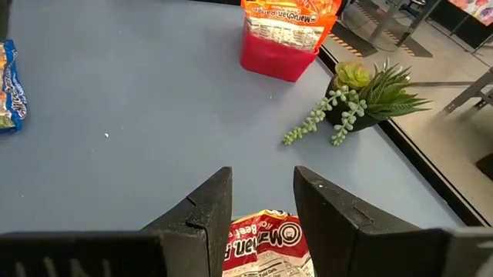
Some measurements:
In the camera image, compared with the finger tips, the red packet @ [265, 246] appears lower.
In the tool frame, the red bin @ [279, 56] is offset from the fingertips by 1.8in to the right, 1.3in up and 13.4in forward.
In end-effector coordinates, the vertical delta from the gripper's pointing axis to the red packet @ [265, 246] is 2.7in down.
